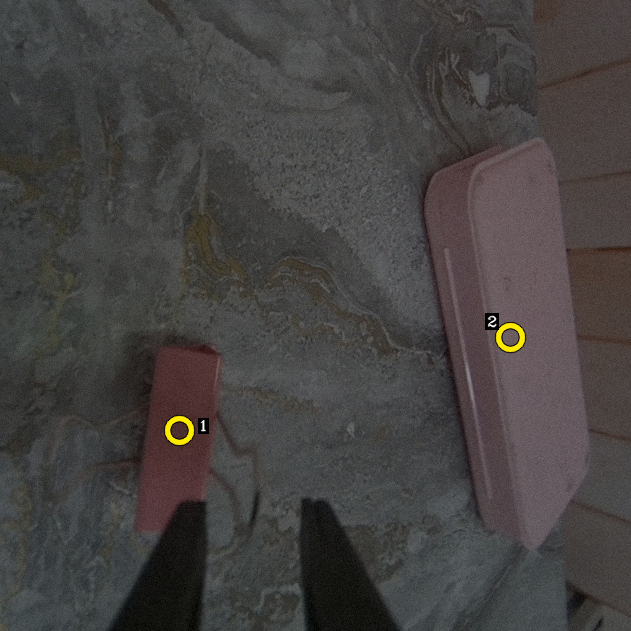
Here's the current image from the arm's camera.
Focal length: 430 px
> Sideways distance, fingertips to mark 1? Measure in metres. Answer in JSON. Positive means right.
{"right_m": -0.026}
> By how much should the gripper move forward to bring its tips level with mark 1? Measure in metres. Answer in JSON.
{"result_m": 0.041}
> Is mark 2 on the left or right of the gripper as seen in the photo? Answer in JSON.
{"result": "right"}
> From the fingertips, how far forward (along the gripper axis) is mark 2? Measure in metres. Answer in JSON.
{"result_m": 0.122}
